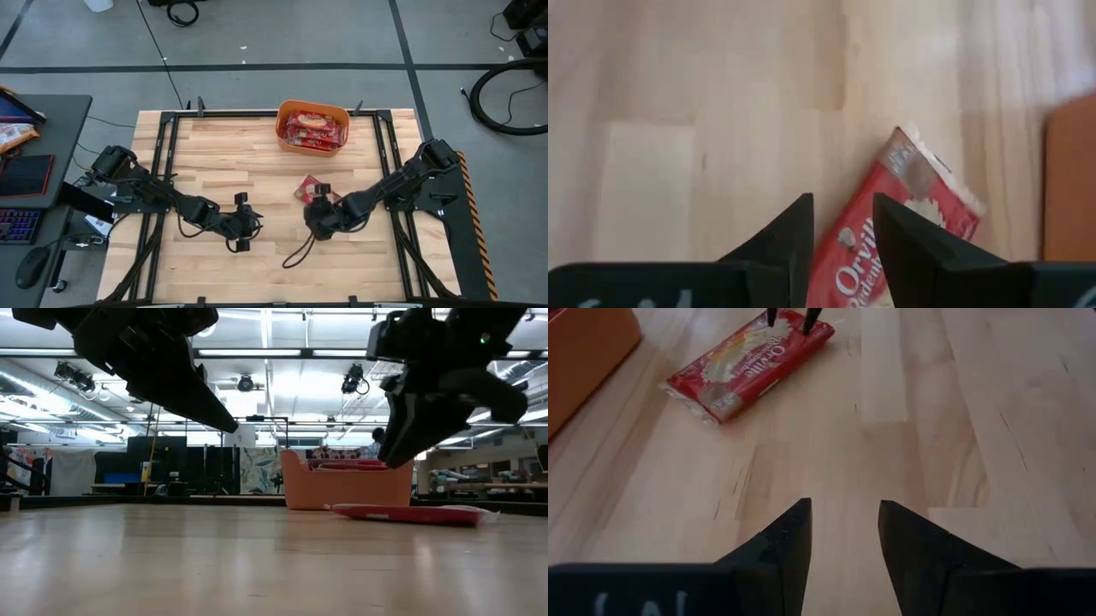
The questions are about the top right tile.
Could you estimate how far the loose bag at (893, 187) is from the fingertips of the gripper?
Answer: Roughly 8.3 centimetres
